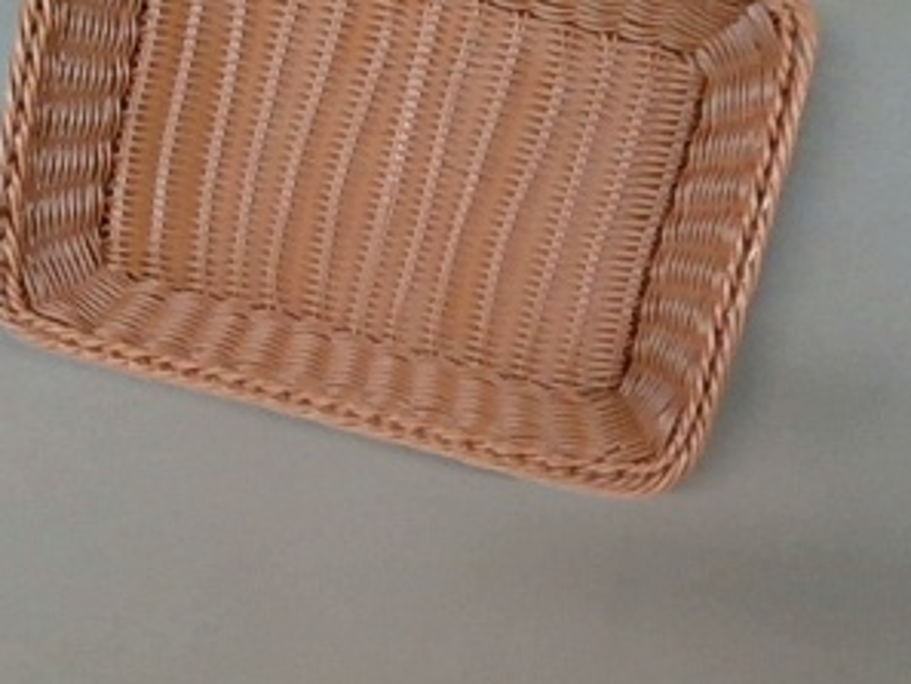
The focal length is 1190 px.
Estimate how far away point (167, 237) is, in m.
0.60
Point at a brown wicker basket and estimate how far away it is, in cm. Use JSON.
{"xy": [384, 145], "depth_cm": 58.7}
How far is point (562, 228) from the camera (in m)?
0.59
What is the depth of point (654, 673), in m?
0.64
